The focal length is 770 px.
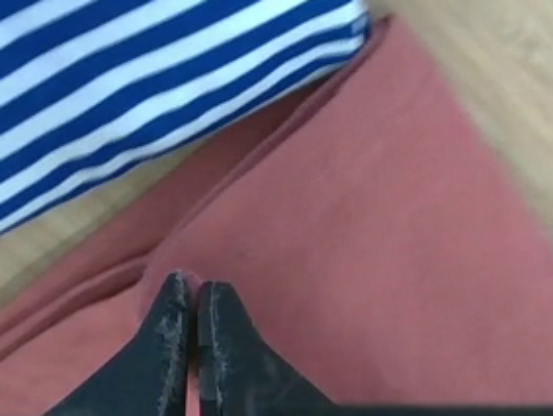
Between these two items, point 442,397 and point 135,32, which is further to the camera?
point 442,397

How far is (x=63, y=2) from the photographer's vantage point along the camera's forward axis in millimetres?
154

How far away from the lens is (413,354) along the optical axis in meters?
0.226

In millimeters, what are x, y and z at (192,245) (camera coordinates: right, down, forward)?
(-22, 10, 202)

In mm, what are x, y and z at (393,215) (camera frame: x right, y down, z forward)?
(32, 2, 215)

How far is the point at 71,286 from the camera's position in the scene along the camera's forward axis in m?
0.201

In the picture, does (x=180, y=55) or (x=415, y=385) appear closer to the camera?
(x=180, y=55)

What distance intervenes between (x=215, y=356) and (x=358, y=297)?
4.72 inches

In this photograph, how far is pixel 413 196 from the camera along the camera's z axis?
0.706 feet

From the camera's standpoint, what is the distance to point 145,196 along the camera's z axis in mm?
200

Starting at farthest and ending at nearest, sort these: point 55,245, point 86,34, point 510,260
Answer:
point 510,260
point 55,245
point 86,34

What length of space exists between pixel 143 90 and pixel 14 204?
0.126 ft

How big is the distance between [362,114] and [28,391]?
0.117 meters

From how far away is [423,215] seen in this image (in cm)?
21.7

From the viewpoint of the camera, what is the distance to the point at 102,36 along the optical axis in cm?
15.8

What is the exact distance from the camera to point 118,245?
20.2cm

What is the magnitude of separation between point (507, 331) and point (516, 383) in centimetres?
1.8

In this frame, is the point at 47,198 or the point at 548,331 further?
the point at 548,331

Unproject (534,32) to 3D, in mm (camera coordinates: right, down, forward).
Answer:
(70, -48, 215)

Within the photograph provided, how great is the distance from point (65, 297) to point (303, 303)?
0.214 ft

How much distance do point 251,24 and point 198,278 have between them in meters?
0.072

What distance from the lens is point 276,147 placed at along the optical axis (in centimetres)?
20.2

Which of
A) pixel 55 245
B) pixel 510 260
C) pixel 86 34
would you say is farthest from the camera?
pixel 510 260
